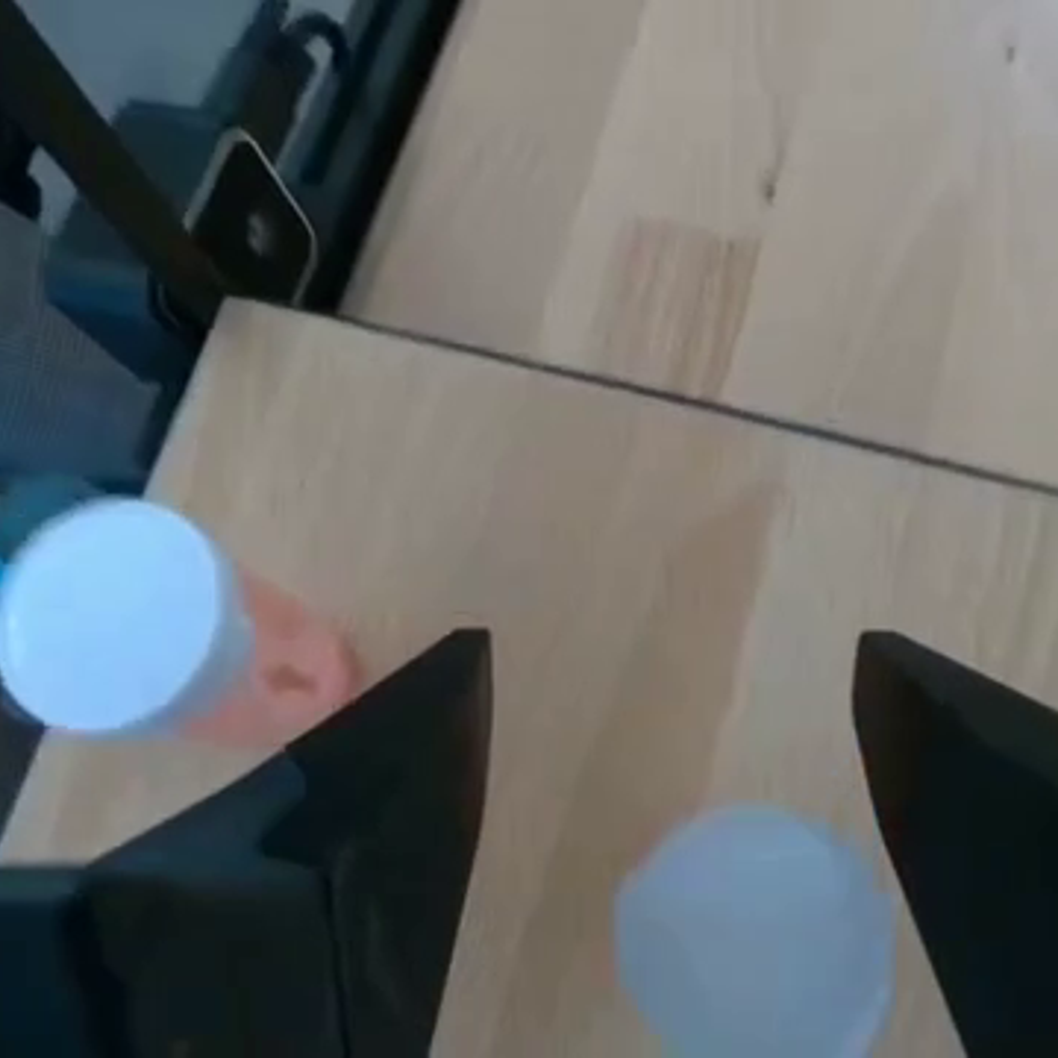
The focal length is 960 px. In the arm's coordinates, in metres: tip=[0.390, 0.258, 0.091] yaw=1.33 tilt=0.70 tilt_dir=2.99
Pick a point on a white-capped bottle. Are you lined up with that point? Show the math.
White-capped bottle: at (753, 918)
Spot straight below the gripper: (681, 745)
Error right in the picture ≈ 0.005 m
Error up in the picture ≈ -0.024 m
Picture right, in the arm's axes = (cos(yaw), sin(yaw)) = (cos(1.33), sin(1.33)) = (0.238, 0.971)
Picture up, in the arm's axes = (-sin(yaw), cos(yaw)) = (-0.971, 0.238)
Move = error right * picture right + error up * picture up = 0.005 * (0.238, 0.971) + (-0.024) * (-0.971, 0.238) = (0.024, -0.001) m
Goal = tip + move = (0.390, 0.258) + (0.024, -0.001) = (0.414, 0.257) m
Length of the move = sqrt(0.024^2 + (-0.001)^2) = 0.024 m
Lined up (within 0.02 m)? 0.024 >= 0.02, so no
